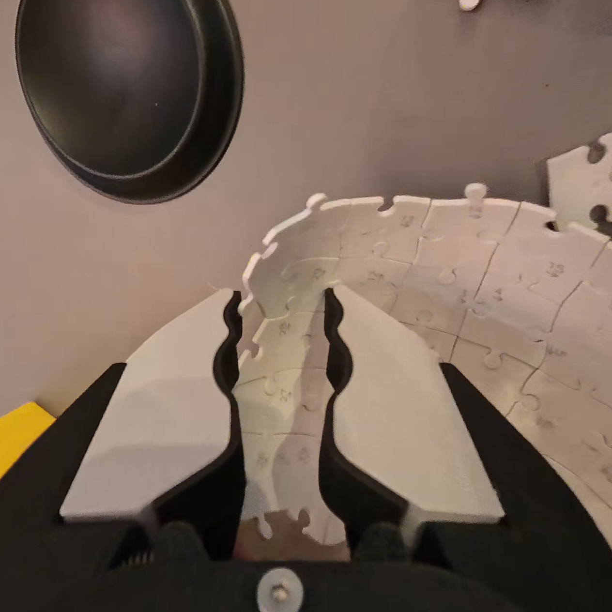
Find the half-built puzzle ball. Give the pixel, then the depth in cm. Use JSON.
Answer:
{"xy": [522, 341], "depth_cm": 13.6}

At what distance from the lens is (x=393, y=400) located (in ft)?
0.271

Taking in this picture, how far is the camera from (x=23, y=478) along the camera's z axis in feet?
0.206

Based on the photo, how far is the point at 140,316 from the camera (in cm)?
17.8

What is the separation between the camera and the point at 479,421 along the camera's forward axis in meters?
0.079

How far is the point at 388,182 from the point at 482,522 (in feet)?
0.375

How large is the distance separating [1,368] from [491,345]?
241 millimetres

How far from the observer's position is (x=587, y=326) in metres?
0.118

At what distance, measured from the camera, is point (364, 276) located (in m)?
0.141

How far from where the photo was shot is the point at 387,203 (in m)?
0.147

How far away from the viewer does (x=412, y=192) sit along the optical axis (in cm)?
14.4

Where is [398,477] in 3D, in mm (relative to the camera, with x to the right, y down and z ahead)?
(16, 30, 67)

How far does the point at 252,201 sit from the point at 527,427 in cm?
13.0

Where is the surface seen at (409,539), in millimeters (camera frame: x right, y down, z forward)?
(16, 38, 62)

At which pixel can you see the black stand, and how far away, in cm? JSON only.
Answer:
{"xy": [125, 60], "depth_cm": 13.4}

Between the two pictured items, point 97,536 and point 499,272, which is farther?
point 499,272

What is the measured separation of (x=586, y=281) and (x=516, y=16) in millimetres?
82
